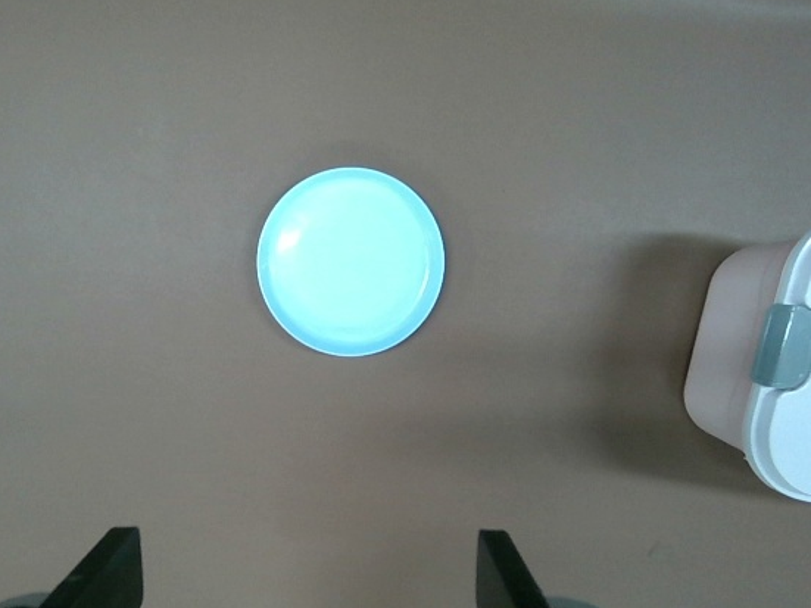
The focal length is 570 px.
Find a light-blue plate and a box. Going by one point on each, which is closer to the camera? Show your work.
Light-blue plate: pixel (351, 264), depth ≈ 57.8 cm
Box: pixel (760, 377), depth ≈ 44.5 cm
Comparison: 44.5 < 57.8
Closer: box
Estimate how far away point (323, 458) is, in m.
0.605
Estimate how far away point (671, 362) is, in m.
0.595
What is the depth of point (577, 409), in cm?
60.1
